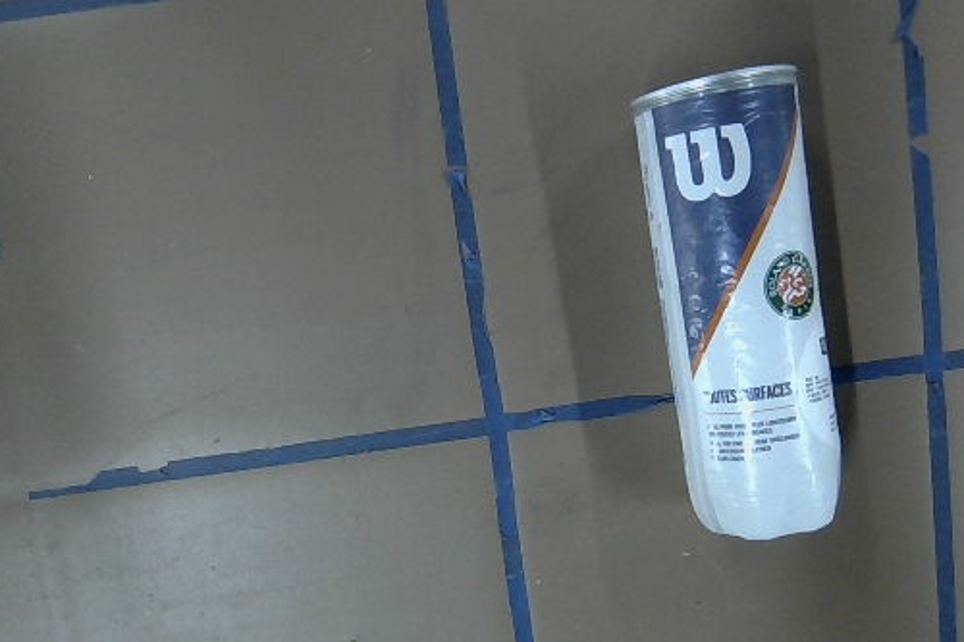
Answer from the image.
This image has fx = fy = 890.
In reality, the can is 70mm wide.
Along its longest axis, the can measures 212mm.
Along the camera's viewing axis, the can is 389mm out.
